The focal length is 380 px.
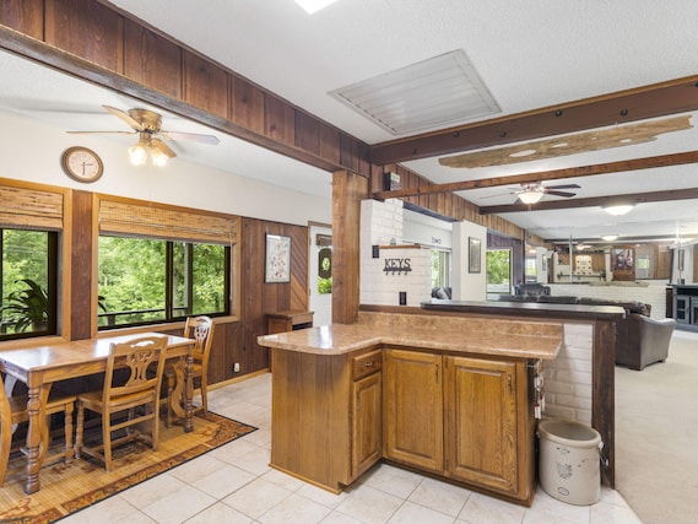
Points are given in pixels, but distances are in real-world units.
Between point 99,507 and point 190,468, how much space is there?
567 millimetres

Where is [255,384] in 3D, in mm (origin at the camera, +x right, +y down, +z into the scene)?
(-1143, 1507, 4666)

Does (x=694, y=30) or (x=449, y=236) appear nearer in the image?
(x=694, y=30)

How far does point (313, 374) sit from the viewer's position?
2446 mm

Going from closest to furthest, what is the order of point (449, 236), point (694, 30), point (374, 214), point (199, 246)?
1. point (694, 30)
2. point (374, 214)
3. point (199, 246)
4. point (449, 236)

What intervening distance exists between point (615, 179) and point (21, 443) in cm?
682

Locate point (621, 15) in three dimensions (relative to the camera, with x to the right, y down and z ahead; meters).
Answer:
(1.32, -1.20, 1.83)

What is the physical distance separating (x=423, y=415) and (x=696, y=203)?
705 cm

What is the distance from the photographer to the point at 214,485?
2.46 m

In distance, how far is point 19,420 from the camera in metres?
2.49

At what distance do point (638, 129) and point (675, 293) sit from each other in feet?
28.4

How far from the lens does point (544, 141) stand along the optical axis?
3537 millimetres

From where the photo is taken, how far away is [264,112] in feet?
8.50

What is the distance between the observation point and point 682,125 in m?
2.88

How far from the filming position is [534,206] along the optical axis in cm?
672

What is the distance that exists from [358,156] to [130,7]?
210 cm

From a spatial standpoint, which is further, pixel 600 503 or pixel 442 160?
pixel 442 160

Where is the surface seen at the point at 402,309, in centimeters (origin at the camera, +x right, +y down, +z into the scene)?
(47, 42, 330)

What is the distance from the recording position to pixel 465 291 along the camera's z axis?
645 cm

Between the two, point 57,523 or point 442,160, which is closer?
point 57,523

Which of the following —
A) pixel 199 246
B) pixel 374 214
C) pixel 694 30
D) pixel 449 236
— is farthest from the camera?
pixel 449 236

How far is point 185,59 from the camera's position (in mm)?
2108

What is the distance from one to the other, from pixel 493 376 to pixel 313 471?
1305 mm
